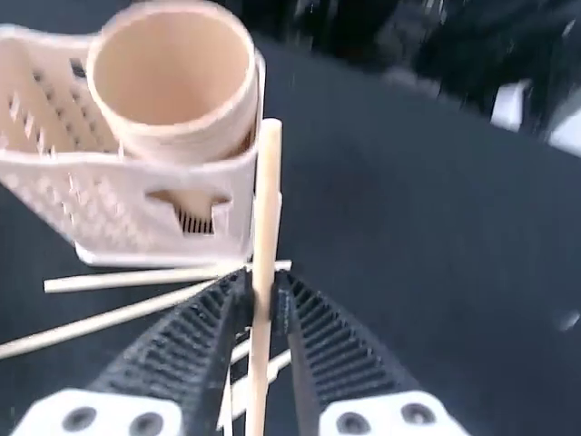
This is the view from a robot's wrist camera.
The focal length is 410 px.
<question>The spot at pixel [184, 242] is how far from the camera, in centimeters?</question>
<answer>29.9 centimeters</answer>
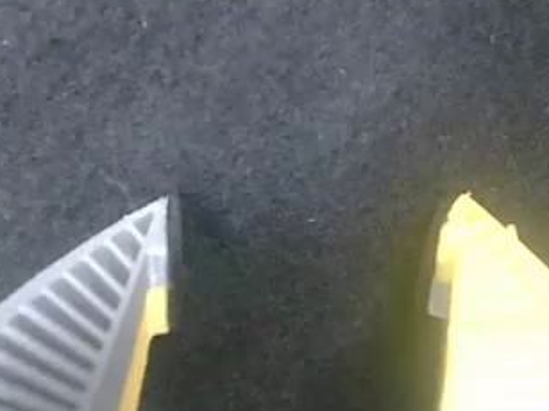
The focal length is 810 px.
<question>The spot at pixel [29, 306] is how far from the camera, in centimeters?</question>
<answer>9.6 centimeters</answer>
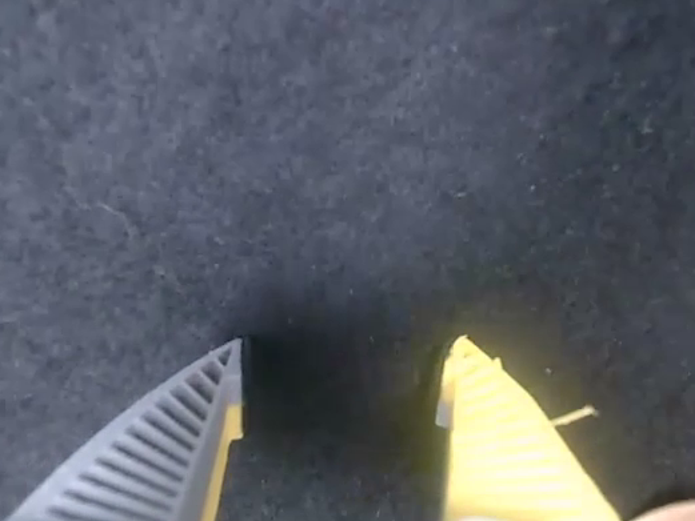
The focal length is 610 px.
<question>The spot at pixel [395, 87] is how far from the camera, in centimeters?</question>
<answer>10.1 centimeters</answer>
